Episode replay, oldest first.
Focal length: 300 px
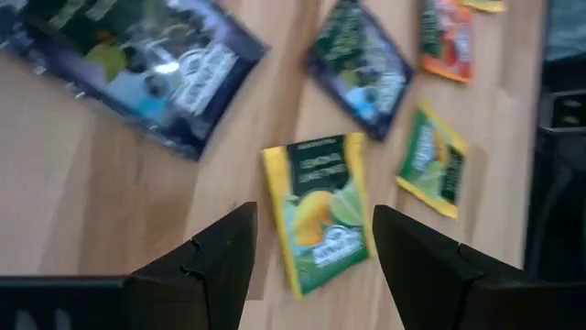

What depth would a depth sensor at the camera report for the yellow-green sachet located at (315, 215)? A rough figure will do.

The camera is separated from the yellow-green sachet located at (315, 215) by 16 cm.

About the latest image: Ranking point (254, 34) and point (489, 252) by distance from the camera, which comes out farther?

When point (254, 34) and point (489, 252) are compared by camera distance, the farther is point (489, 252).

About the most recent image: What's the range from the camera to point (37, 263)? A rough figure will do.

From the lens, point (37, 263) is about 9 cm away.

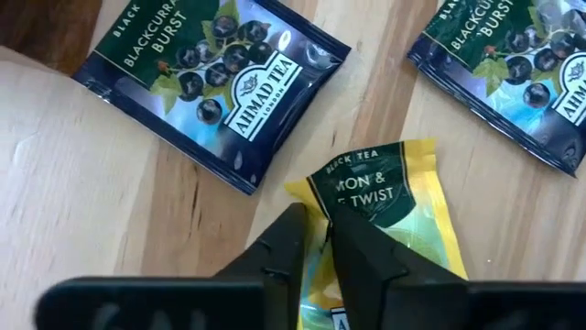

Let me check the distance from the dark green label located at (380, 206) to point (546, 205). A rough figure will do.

distance from the dark green label located at (380, 206) to point (546, 205) is roughly 5 cm

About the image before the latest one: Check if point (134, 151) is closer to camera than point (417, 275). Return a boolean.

False

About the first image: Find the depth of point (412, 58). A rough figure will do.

The camera depth at point (412, 58) is 21 cm.

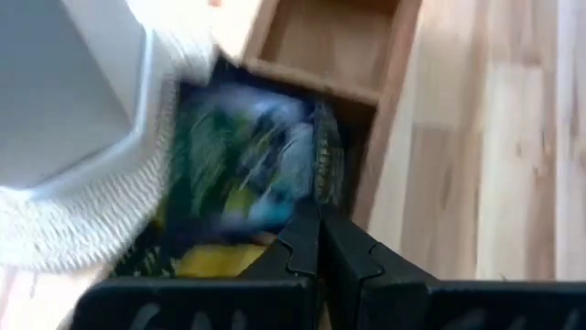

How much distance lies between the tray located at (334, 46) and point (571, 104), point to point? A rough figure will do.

In the real scene, the tray located at (334, 46) and point (571, 104) are separated by 15 cm, point to point.

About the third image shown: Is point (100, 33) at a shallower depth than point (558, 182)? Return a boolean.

True

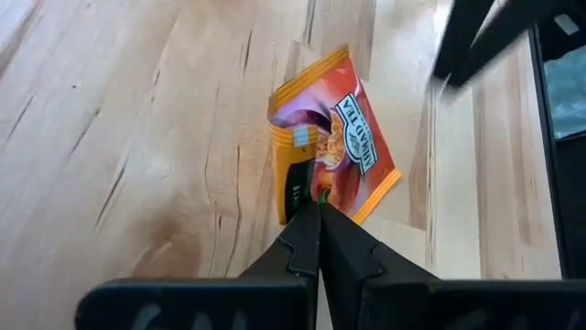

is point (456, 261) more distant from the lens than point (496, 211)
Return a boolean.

False

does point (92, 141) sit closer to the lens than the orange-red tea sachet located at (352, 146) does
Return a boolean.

True

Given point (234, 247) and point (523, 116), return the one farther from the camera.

For point (234, 247) versus point (523, 116), the deeper object is point (523, 116).

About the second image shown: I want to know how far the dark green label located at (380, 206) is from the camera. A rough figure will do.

Along the camera's viewing axis, the dark green label located at (380, 206) is 9 cm out.

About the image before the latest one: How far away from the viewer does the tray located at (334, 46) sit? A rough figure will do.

The depth of the tray located at (334, 46) is 19 cm.

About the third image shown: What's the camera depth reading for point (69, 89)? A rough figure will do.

The estimated depth of point (69, 89) from the camera is 11 cm.

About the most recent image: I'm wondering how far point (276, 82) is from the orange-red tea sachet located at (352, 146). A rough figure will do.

Measured in 3D, the distance from the orange-red tea sachet located at (352, 146) to point (276, 82) is 4 cm.

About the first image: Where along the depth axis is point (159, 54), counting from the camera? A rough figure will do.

By my estimate, point (159, 54) is 11 cm from the camera.

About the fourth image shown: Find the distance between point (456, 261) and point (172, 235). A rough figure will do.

The distance separating point (456, 261) and point (172, 235) is roughly 12 cm.

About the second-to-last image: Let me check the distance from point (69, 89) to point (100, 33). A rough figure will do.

The straight-line distance between point (69, 89) and point (100, 33) is 3 cm.

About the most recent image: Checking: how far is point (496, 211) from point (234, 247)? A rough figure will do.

The actual distance between point (496, 211) and point (234, 247) is close to 14 cm.

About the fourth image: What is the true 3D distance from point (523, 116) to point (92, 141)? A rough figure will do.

The distance separating point (523, 116) and point (92, 141) is roughly 24 cm.

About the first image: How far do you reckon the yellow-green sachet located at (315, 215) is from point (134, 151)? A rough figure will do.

The straight-line distance between the yellow-green sachet located at (315, 215) and point (134, 151) is 9 cm.

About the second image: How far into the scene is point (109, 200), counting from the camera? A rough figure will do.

Point (109, 200) has a depth from the camera of 9 cm.

